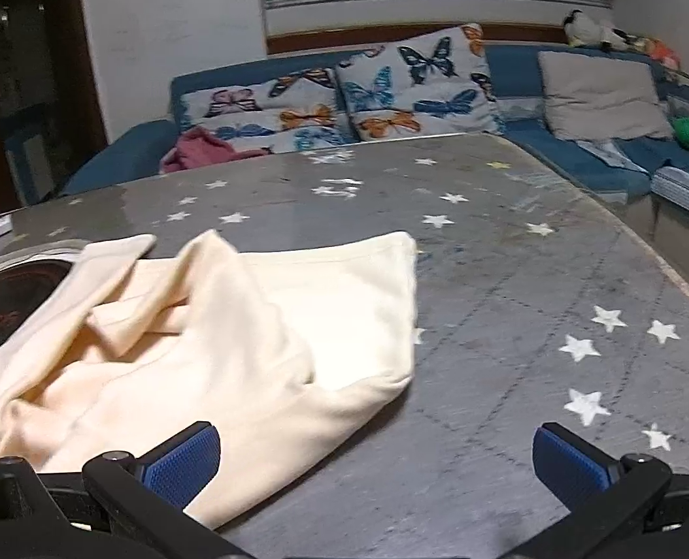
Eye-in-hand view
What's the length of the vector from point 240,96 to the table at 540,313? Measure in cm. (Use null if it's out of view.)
171 centimetres

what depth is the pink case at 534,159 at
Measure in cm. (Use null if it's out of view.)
null

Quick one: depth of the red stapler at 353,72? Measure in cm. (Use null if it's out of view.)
null

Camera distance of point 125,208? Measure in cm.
54 centimetres

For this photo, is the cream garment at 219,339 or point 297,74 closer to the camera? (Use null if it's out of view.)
The cream garment at 219,339

